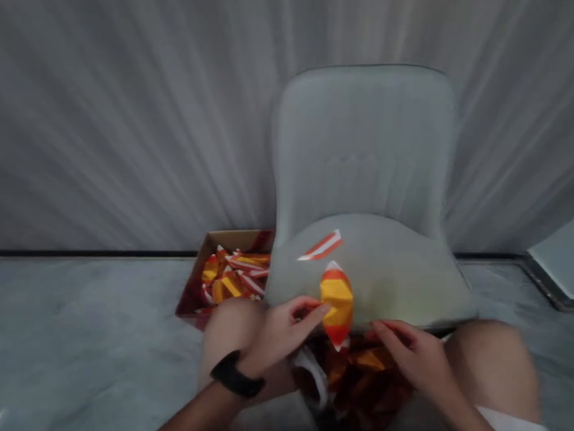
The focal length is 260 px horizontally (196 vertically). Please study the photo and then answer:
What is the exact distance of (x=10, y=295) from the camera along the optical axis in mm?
1350

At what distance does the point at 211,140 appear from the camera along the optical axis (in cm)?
72.6

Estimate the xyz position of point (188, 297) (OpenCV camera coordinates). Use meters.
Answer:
(-0.295, 0.327, 0.786)

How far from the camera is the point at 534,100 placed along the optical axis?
0.552 m

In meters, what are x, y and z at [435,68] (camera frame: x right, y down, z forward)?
(0.299, -0.388, 0.517)

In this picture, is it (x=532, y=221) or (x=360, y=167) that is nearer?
(x=360, y=167)

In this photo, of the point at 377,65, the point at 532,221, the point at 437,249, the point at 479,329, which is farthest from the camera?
the point at 532,221

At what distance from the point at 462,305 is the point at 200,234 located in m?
0.984

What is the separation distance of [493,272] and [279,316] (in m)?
1.095

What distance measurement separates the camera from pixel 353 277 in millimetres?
565

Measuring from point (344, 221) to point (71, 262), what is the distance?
5.215 ft

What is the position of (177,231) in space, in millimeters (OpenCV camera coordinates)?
(-459, 90, 1127)

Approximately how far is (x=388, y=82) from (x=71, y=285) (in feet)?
5.532

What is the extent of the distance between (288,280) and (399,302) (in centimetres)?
24.8

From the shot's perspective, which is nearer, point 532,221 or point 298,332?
point 298,332

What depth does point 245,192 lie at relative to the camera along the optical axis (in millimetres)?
871

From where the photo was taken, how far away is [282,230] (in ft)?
2.210

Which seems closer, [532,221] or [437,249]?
[437,249]

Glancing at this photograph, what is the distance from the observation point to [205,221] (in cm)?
104.4

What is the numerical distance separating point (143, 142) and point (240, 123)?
276 mm

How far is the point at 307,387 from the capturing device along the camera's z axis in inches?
18.29

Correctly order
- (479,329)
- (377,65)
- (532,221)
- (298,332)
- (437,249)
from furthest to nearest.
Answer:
(532,221) → (437,249) → (377,65) → (479,329) → (298,332)

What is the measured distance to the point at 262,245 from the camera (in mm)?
1035
